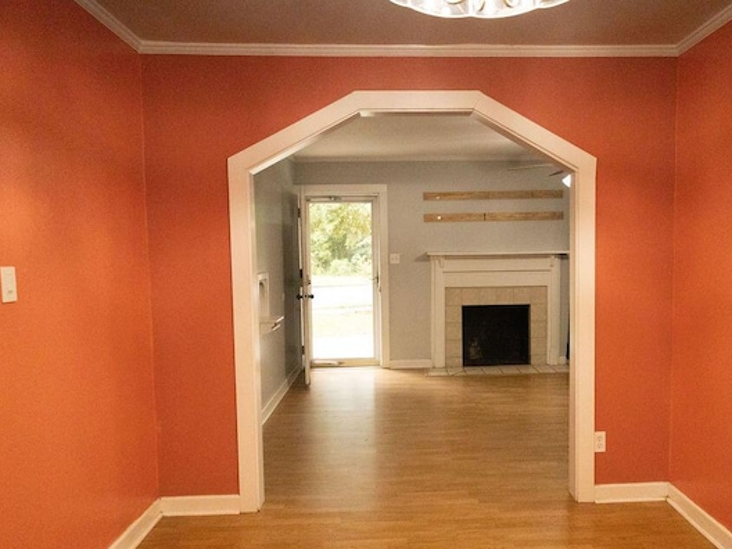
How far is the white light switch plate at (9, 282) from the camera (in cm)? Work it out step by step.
Edges: (7, 266), (9, 303)
Real size: about 12.1 cm
Size in the image = sqrt((9 - 7)^2 + (303 - 266)^2) = 37 px
Focal length: about 590 px
Distance = focal length * real size / size in the image = 590 * 12.1 / 37 = 192.9 cm
